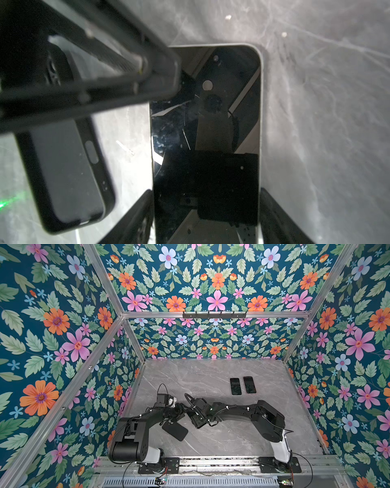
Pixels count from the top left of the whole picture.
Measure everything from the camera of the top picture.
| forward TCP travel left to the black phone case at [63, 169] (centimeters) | 3.2 |
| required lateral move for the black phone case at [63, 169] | left |
